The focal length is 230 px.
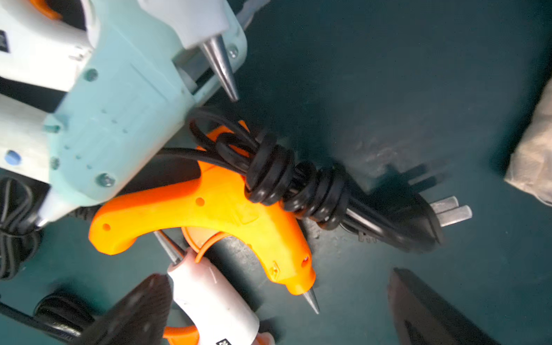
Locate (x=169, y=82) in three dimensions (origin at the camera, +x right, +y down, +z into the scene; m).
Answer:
(-0.042, -0.033, 0.090)

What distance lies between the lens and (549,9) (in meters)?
0.11

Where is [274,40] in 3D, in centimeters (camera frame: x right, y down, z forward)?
(-0.1, -6.6, 12.1)

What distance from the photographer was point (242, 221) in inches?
4.86

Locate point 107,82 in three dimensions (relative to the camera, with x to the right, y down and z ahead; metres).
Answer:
(-0.063, -0.031, 0.085)

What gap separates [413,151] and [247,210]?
100 mm

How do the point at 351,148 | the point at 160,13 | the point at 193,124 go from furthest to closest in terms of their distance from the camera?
the point at 351,148 > the point at 193,124 > the point at 160,13

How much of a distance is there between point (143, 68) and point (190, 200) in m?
0.06

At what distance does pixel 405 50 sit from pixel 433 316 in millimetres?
112

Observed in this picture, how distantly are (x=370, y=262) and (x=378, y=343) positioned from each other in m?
0.07

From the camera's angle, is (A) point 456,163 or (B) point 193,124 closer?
(B) point 193,124

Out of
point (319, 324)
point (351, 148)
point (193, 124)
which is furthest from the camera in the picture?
point (319, 324)

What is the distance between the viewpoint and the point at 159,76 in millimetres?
89

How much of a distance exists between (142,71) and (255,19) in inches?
2.52

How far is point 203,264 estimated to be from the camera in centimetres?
15.3

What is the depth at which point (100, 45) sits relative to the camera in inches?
3.30

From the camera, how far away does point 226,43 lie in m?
0.10

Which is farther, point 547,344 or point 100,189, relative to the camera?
point 547,344

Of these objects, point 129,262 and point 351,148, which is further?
point 129,262

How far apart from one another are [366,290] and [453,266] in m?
0.06

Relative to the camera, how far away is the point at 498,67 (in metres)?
0.12

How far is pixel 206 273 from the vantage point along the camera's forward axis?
0.501ft

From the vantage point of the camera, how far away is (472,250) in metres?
0.16
